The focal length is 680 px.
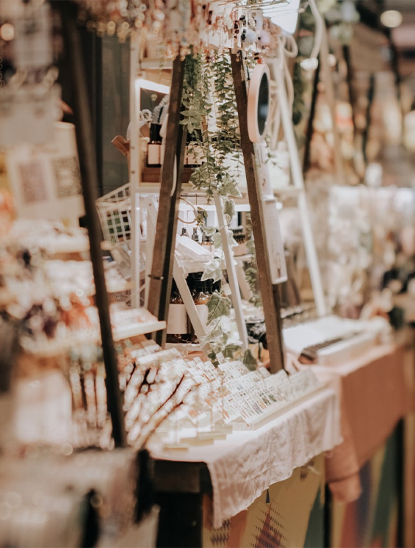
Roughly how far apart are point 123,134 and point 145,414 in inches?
43.0

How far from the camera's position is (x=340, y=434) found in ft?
9.30

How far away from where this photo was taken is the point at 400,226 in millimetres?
5133

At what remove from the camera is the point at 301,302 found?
3816 millimetres

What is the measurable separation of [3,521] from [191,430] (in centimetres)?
82

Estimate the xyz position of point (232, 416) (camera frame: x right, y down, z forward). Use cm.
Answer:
(8, 46, 217)

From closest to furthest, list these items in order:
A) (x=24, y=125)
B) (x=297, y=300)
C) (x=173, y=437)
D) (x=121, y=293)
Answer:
(x=24, y=125), (x=173, y=437), (x=121, y=293), (x=297, y=300)

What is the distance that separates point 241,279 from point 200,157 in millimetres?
577

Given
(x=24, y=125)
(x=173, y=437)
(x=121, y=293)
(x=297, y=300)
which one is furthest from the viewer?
(x=297, y=300)

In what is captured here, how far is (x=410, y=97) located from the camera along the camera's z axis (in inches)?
240

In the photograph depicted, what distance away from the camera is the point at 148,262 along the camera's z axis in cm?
243

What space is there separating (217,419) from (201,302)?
0.50 metres

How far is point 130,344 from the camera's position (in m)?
2.30

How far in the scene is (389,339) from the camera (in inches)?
157

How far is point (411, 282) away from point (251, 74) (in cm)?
335

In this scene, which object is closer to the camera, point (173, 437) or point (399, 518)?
point (173, 437)

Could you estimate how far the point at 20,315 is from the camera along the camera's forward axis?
1.56 m

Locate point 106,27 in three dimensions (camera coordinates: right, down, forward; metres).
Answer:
(-0.24, -0.58, 1.60)

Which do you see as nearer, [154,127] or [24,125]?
[24,125]

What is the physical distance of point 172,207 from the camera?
239 cm

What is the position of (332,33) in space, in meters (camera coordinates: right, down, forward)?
(0.84, -1.62, 4.53)

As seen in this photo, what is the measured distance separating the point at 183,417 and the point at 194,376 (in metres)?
0.18

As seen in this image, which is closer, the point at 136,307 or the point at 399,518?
the point at 136,307
